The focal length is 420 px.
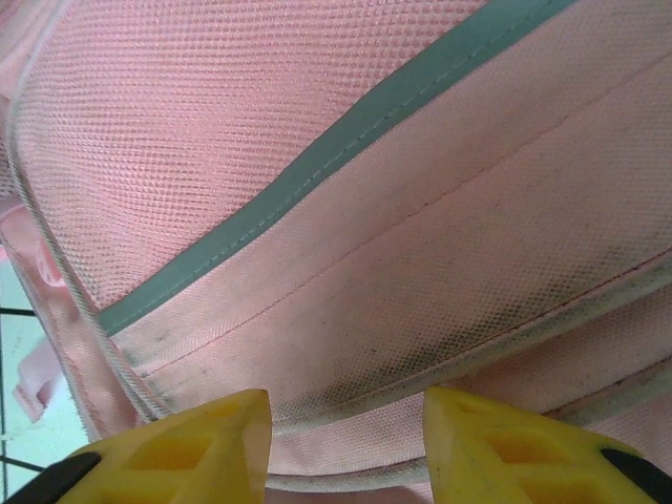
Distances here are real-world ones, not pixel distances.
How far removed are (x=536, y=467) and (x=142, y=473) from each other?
0.185ft

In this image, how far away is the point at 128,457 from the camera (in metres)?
0.064

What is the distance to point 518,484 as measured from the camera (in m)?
0.055

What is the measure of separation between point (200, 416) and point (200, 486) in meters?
0.021

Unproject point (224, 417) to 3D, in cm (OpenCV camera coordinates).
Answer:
(-2.1, 3.0, 7.6)

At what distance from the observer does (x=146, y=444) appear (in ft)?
0.223

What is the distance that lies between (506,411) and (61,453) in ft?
0.935

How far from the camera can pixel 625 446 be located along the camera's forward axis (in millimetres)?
63

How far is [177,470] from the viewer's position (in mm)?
61

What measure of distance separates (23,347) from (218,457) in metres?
0.272

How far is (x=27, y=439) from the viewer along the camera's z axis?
266 mm

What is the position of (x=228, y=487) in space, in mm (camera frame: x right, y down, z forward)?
(-16, 36, 63)

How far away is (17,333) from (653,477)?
32.5 centimetres

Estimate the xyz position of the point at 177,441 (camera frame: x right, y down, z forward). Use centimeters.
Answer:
(-2.7, 3.2, 7.1)

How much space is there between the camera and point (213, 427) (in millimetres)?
72

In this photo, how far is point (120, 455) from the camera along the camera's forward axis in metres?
0.064

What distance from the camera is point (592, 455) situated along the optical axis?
61 millimetres
